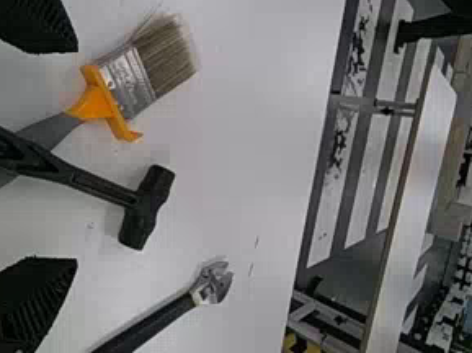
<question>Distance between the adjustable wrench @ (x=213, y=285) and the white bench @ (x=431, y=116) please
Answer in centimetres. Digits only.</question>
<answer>110</answer>
